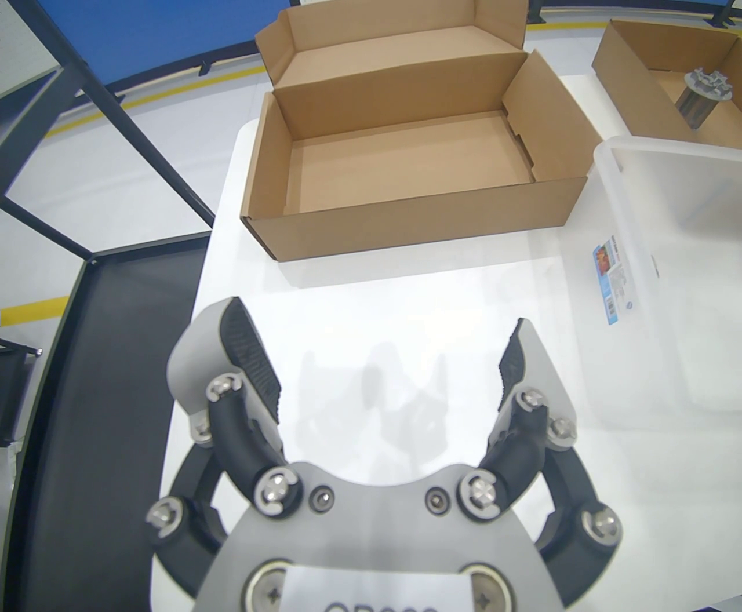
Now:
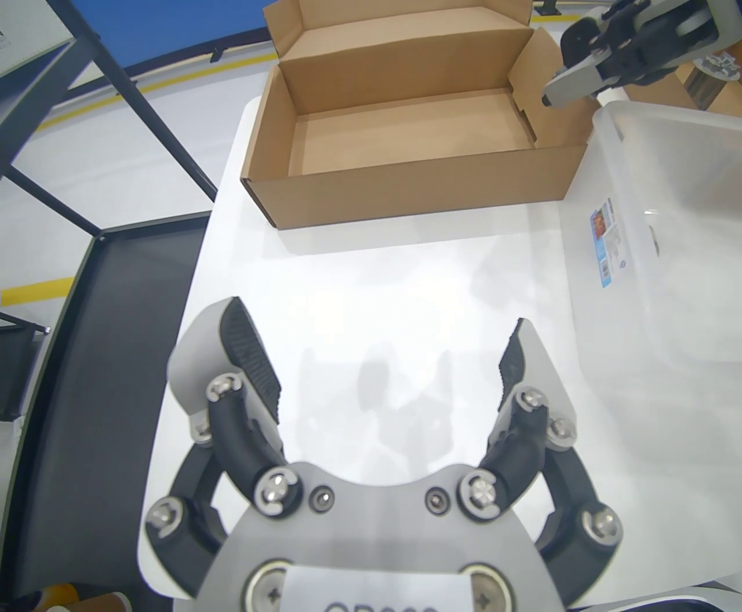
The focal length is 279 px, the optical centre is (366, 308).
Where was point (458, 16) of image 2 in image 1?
[450, 38]
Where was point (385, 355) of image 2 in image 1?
[393, 392]
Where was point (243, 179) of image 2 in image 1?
[243, 218]
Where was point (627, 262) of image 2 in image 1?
[633, 301]
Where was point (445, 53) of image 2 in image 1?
[440, 78]
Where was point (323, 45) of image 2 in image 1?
[317, 70]
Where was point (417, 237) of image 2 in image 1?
[419, 267]
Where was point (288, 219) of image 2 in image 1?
[288, 253]
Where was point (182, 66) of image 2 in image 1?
[170, 80]
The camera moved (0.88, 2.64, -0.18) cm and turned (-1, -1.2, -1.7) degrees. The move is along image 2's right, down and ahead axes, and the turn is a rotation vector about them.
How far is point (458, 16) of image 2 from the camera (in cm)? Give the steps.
Match in image 1: (450, 38)
Lens distortion: too large to triangulate
Estimated depth ~ 34.9 cm
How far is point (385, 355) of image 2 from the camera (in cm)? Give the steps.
Match in image 1: (393, 392)
Lens distortion: small
Corrected for the turn = (393, 392) rotated by (1, 1.2, 1.7) degrees = (396, 388)
Shift in y = 388 - 355 = 33 px
Pixels from centre = 388 - 308 = 80 px
Depth = (focal length * move down - pixels from centre * move ahead) / shift = (279 * 2.64 - 80 * (-0.18)) / 33 = (736.56 - (-14.4)) / 33 = 750.96 / 33 = 22.8 cm
